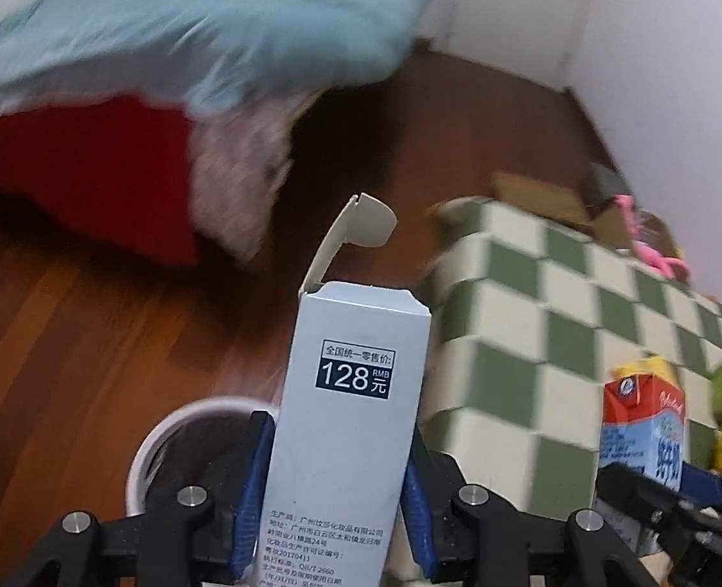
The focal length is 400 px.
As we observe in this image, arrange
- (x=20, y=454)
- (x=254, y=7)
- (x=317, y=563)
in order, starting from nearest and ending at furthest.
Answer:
(x=317, y=563) → (x=254, y=7) → (x=20, y=454)

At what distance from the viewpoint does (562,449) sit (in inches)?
12.31

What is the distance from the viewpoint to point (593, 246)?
49.5cm

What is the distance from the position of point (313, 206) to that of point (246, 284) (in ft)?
1.06

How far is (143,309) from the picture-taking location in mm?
819

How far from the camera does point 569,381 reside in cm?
35.8

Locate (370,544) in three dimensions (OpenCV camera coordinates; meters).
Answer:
(0.004, 0.064, 0.086)

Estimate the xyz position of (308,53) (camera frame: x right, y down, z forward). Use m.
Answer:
(-0.069, -0.353, 0.495)

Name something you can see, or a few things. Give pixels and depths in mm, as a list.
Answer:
- blue quilt (212, 11): 430 mm
- tall pale-blue carton box (340, 461): 90 mm
- milk carton (642, 429): 136 mm
- white round bin (151, 455): 408 mm

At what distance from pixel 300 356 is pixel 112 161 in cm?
76.8

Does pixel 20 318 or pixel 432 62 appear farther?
pixel 432 62

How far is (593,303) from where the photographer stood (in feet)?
1.41

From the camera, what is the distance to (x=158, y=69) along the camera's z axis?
47.1 centimetres

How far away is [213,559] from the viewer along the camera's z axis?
57 mm

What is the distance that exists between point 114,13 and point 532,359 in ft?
2.79

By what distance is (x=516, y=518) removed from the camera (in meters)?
0.07

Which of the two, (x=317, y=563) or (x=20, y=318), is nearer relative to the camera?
(x=317, y=563)
